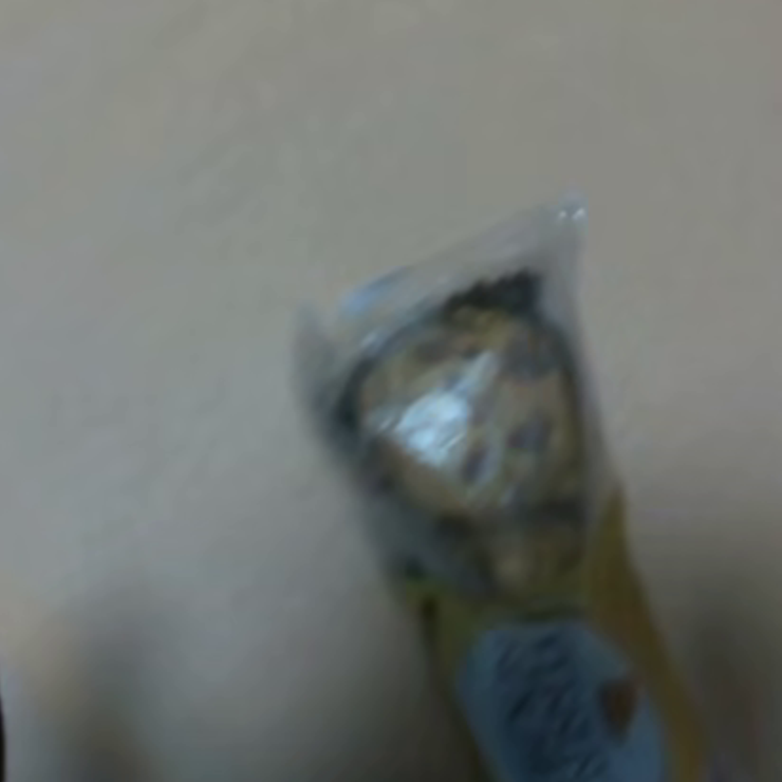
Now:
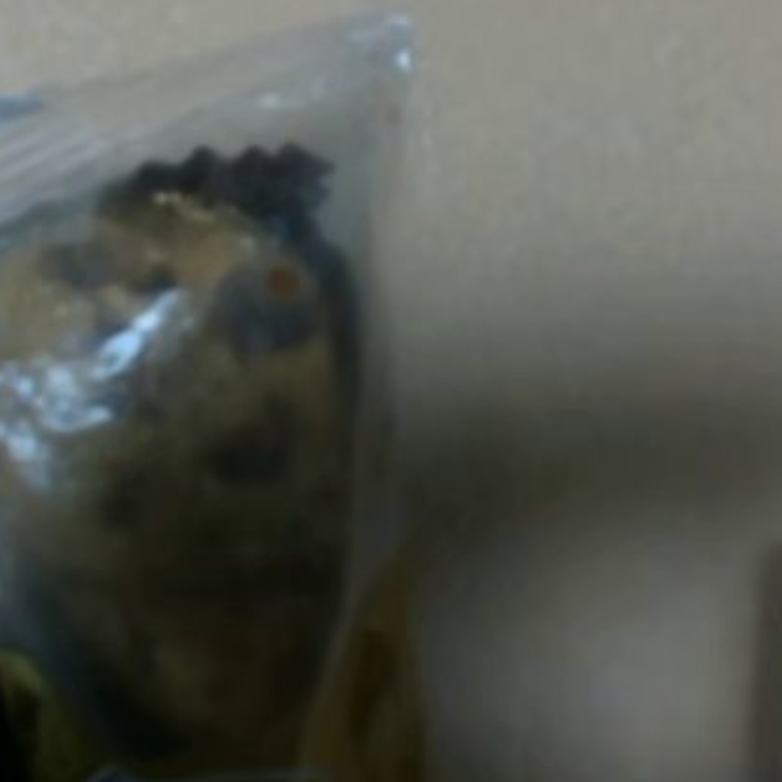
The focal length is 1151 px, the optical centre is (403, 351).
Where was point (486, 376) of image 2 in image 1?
[649, 389]
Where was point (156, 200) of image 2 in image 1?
[460, 312]
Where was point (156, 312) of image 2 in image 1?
[476, 366]
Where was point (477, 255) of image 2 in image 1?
[628, 315]
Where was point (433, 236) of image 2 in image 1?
[600, 309]
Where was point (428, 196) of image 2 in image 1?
[592, 286]
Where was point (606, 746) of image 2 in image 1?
[779, 627]
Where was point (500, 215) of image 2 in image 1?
[638, 289]
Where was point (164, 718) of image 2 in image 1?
[516, 588]
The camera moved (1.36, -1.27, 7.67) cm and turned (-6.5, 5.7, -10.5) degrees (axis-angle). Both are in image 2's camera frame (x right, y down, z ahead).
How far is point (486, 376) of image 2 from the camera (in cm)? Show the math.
Same point in image 1: (649, 389)
Lens distortion: small
Without the rotation = (649, 389) rotated by (6.5, -5.7, 10.5) degrees = (533, 293)
Shift in y = 293 - 376 = -83 px
Pixels from centre = 293 - 351 = -58 px
Depth = (focal length * move down - pixels from centre * move ahead) / shift = (1151 * (-1.27) - (-58) * 7.67) / (-83) = (-1461.77 - (-444.86)) / (-83) = -1016.91 / (-83) = 12.3 cm
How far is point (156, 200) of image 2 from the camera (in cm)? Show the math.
Same point in image 1: (460, 312)
Lens distortion: small
Without the rotation = (460, 312) rotated by (6.5, -5.7, 10.5) degrees = (364, 182)
Shift in x = 364 - 156 = 208 px
Pixels from centre = 364 - 403 = -39 px
Depth = (focal length * move right - pixels from centre * move ahead) / shift = (1151 * 1.36 - (-39) * 7.67) / 208 = (1565.36 - (-299.13)) / 208 = 1864.49 / 208 = 9.0 cm
